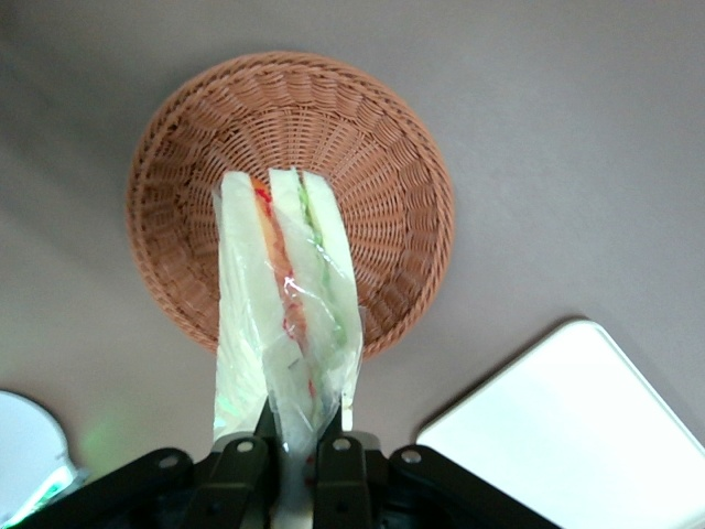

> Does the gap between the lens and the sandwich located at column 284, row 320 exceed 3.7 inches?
Yes.
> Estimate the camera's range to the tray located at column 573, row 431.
20.7 inches.
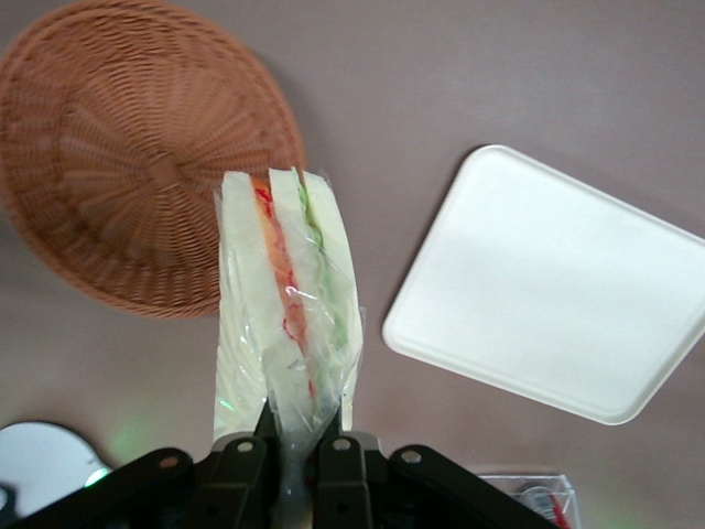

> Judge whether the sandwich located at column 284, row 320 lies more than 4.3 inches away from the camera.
Yes.
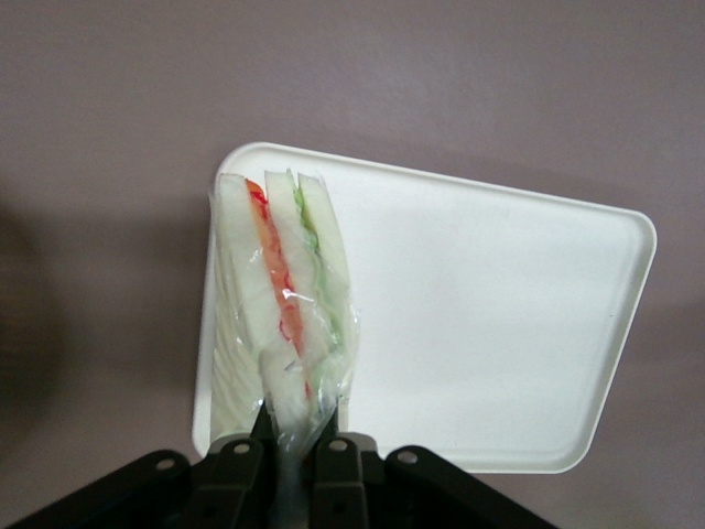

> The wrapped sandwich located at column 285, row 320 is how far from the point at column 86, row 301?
9.4 inches.
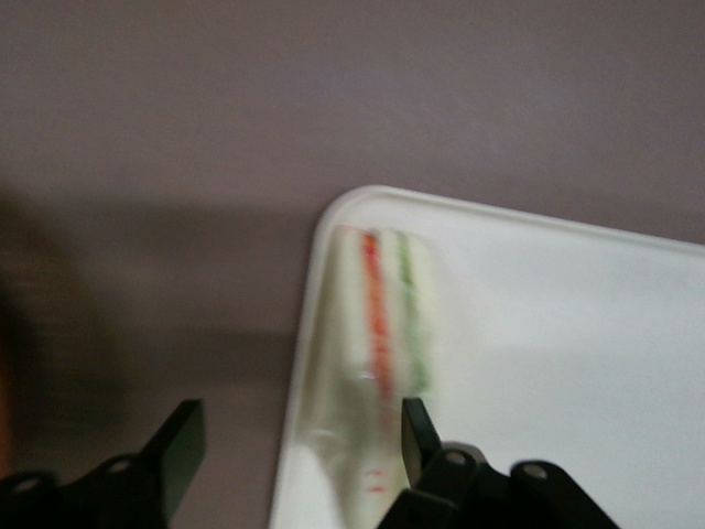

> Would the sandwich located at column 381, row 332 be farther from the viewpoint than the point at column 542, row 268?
No.
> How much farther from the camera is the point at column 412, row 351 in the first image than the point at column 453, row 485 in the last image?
15.3 inches.
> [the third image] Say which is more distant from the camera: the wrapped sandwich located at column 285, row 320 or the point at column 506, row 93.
The point at column 506, row 93.
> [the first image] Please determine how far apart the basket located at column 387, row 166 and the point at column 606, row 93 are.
8.4 inches.
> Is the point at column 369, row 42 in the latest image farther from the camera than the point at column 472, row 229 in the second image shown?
No.
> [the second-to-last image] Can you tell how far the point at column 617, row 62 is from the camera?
13.6 inches.
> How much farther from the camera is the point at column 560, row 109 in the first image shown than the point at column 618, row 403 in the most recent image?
4.4 inches.
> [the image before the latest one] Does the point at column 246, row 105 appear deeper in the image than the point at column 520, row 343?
No.
